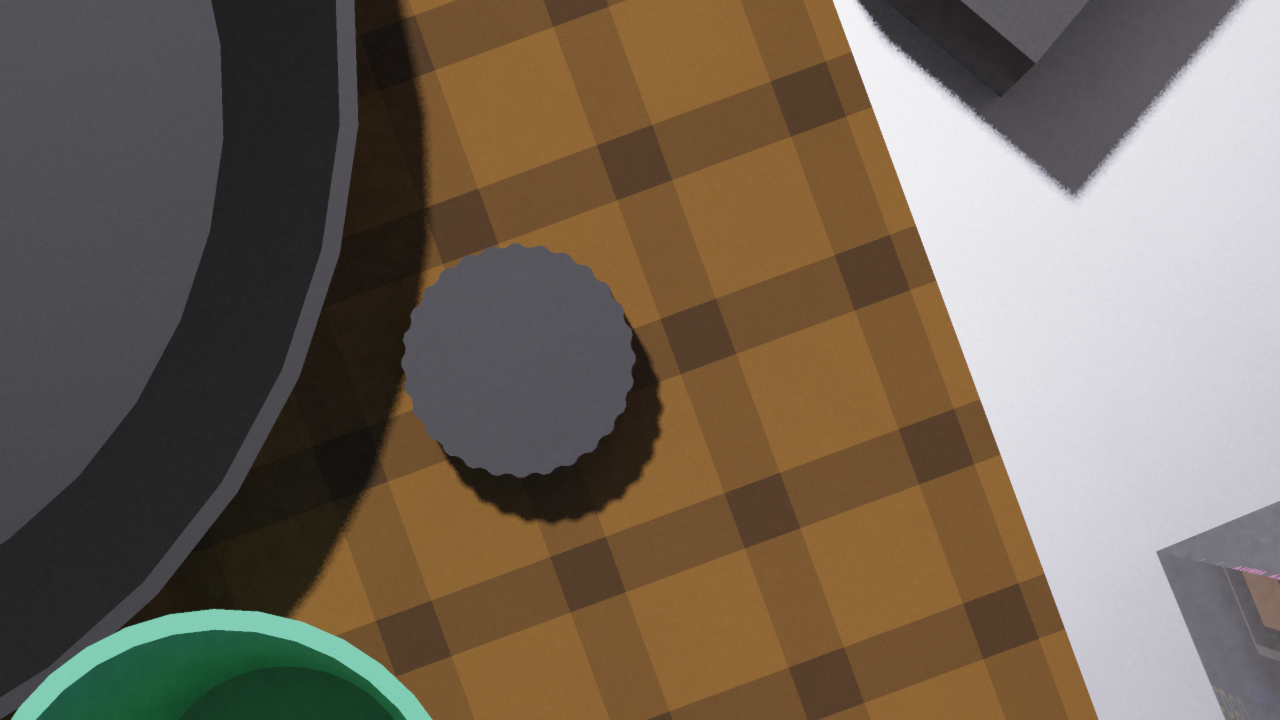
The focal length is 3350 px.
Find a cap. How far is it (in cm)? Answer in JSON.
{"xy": [518, 360], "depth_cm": 56.1}
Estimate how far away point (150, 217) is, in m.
0.580
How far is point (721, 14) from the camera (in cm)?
58.5
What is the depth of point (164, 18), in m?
0.581
